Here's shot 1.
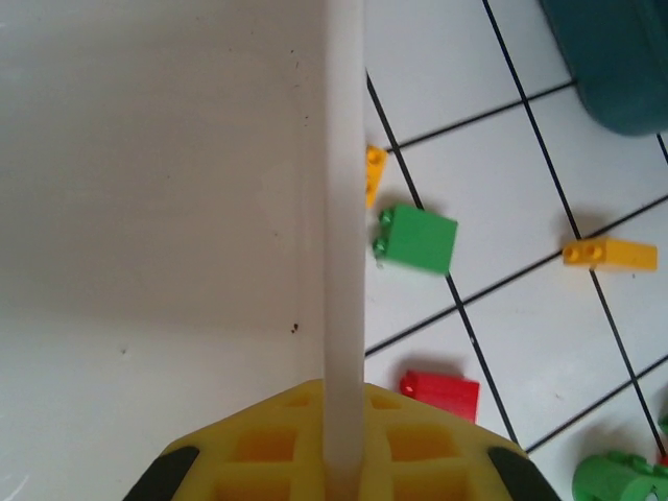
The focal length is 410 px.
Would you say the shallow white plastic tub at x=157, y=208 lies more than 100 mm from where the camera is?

Yes

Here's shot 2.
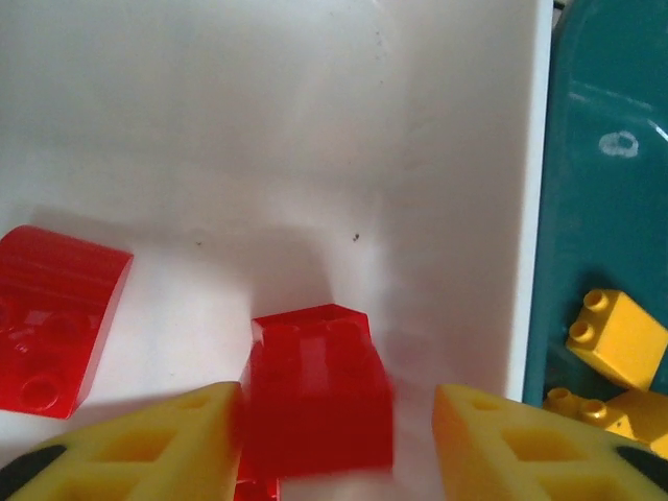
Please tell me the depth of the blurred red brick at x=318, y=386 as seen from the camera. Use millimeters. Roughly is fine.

I'd say 111 mm.

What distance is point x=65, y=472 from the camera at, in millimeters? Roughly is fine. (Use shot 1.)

Point x=65, y=472 sits about 186 mm away.

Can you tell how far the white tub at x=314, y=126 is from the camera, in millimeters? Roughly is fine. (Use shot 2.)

I'd estimate 154 mm.

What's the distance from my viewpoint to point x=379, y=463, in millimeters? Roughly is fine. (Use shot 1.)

It's 60 mm away.

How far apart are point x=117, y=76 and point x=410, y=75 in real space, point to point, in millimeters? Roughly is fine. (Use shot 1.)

Roughly 161 mm.

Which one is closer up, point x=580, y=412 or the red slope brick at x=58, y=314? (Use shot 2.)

Pretty sure it's the red slope brick at x=58, y=314.

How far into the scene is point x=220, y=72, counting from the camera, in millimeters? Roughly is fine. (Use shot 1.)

It's 215 mm away.

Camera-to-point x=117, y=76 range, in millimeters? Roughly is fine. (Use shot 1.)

About 203 mm from the camera.

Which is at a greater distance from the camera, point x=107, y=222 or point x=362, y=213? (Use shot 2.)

I'd go with point x=362, y=213.

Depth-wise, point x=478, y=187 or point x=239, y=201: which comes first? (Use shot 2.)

Point x=478, y=187 is nearer.

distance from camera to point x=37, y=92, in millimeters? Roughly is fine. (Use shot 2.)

About 126 mm from the camera.

